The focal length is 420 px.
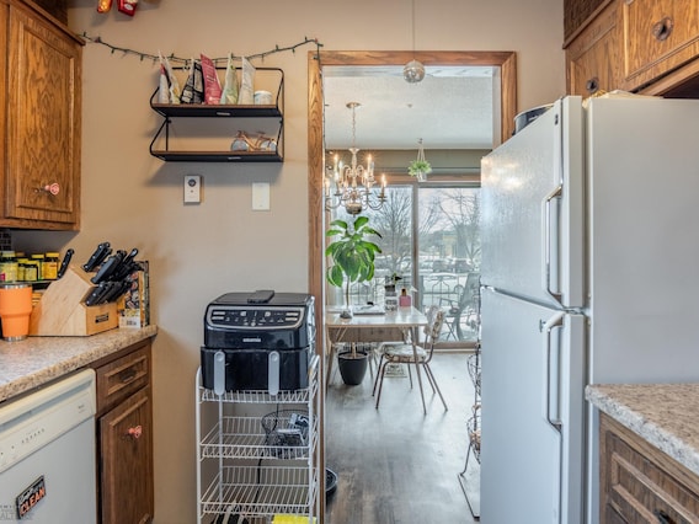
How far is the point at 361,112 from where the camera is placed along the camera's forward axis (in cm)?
393

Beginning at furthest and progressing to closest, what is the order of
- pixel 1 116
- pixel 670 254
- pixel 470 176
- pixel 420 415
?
pixel 470 176 → pixel 420 415 → pixel 1 116 → pixel 670 254

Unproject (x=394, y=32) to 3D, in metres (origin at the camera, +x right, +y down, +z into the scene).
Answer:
(0.20, -1.03, 1.89)

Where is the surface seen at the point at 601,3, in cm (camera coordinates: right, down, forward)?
(96, -98, 159)

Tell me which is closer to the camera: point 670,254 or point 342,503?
point 670,254

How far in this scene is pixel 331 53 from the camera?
1.88 meters

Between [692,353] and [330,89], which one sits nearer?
[692,353]

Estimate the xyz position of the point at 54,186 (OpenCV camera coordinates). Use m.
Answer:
(-1.18, -0.30, 1.71)

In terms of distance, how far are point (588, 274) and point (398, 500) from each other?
65.3 inches

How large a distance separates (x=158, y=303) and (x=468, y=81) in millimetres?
2755

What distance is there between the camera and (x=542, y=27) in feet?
6.19

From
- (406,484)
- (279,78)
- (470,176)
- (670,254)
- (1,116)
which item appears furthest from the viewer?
(470,176)

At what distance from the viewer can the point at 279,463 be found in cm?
190

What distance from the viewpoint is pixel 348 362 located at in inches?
155

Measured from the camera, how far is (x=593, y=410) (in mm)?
1046

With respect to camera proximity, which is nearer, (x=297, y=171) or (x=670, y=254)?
(x=670, y=254)

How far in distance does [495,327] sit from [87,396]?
4.70 ft

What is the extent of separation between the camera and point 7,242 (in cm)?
189

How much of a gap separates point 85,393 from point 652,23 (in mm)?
2144

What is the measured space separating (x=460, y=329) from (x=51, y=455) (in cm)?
473

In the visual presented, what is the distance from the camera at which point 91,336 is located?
1.63 meters

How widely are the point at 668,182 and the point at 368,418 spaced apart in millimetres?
2641

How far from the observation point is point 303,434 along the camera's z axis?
1.75 meters
